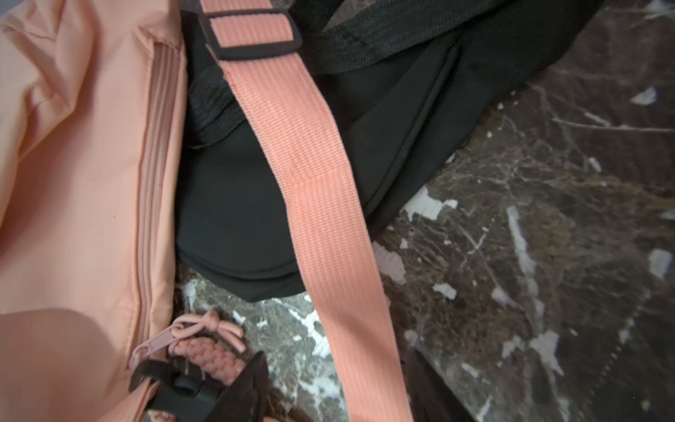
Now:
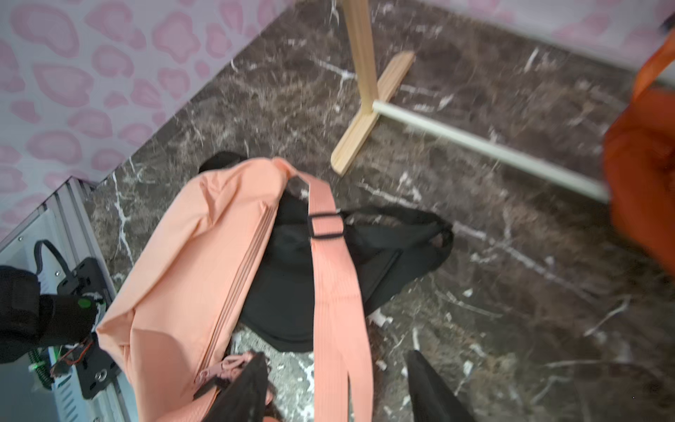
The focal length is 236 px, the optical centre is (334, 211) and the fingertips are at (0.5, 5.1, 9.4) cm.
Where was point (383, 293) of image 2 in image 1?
[429, 154]
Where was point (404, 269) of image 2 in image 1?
[472, 89]
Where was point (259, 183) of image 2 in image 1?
[128, 3]
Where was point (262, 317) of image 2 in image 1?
[210, 249]
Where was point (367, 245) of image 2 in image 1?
[367, 61]
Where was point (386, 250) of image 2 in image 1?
[421, 52]
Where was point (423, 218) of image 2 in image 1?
out of view
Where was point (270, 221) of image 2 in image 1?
[177, 69]
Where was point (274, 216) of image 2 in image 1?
[182, 60]
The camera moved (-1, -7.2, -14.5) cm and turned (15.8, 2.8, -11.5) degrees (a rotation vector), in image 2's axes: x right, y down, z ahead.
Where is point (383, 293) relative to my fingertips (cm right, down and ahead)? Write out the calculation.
In image 1: (429, 154)
Lens distortion: small, but non-square pixels can throw off triangulation
Depth by eye ≈ 26.7 cm
Right of the camera ≈ 5.4 cm
Down from the camera ≈ 8.6 cm
Offset = (right, down, depth) − fingertips = (5.4, 8.6, 26.7) − (0.5, 5.1, 9.4) = (4.9, 3.5, 17.3) cm
Between the fingers? no
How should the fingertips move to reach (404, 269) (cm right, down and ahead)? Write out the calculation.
In image 1: (472, 89)
Lens distortion: small, but non-square pixels can throw off triangulation
Depth by eye ≈ 26.6 cm
Right of the camera ≈ 7.8 cm
Down from the camera ≈ 6.1 cm
Offset = (right, down, depth) − fingertips = (7.8, 6.1, 26.6) − (0.5, 5.1, 9.4) = (7.3, 1.0, 17.2) cm
Between the fingers? no
